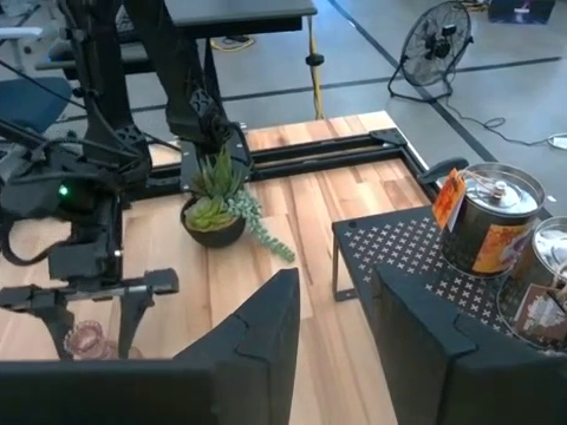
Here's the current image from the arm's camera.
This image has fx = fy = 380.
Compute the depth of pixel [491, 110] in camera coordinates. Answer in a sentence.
The camera is 2507 millimetres from pixel [491, 110].
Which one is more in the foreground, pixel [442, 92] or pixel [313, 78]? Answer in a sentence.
Pixel [313, 78] is nearer the lens.
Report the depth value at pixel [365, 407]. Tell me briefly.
Maybe 426 millimetres.
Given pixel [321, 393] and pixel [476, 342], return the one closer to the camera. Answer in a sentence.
The nearer one is pixel [476, 342].
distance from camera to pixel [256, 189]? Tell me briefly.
Somewhere near 721 millimetres.
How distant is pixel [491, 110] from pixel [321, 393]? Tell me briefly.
2631 millimetres or so.
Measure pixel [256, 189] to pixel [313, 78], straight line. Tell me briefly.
Close to 740 millimetres.
